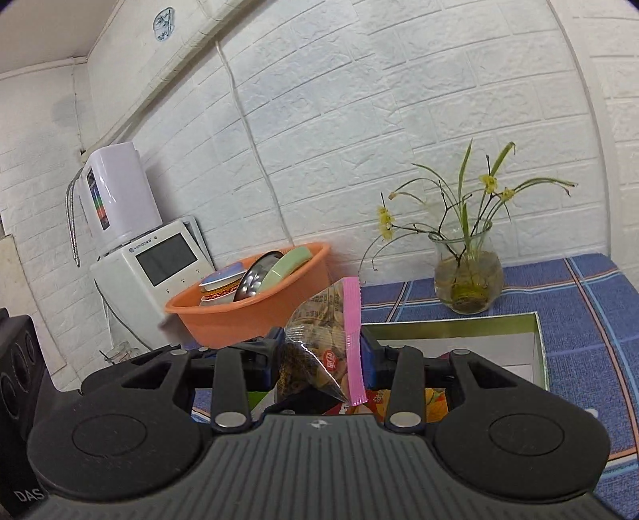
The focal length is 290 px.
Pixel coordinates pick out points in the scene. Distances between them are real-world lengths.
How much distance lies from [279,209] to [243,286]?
256 millimetres

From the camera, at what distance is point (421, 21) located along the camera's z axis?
362 mm

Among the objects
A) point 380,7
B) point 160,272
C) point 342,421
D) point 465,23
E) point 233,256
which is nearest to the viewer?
point 342,421

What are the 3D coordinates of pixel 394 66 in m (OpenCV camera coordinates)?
(0.127, -0.331, 0.423)

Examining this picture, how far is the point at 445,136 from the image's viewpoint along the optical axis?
438mm

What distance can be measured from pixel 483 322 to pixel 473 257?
14.4cm

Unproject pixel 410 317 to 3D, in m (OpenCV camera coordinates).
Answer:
(0.143, 0.091, 0.454)

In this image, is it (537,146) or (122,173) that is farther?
(122,173)

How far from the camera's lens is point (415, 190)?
1.647 ft

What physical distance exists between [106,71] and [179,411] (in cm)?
134.1

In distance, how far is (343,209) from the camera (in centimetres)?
58.5

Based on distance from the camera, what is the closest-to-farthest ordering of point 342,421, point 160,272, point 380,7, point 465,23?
point 342,421 → point 465,23 → point 380,7 → point 160,272

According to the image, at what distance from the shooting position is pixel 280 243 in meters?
0.70

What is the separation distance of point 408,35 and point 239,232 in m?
0.59

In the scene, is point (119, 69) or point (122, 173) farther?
point (119, 69)

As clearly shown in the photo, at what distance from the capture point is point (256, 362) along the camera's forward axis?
0.326ft

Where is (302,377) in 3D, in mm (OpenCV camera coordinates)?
(-9, 55, 134)

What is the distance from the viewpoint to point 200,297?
2.027 ft

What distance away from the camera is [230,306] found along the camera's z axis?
0.42m

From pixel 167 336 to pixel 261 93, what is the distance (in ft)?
2.11

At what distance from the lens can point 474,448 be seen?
0.04m

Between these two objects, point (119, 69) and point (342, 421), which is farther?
point (119, 69)

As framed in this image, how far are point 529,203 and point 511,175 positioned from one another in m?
0.06
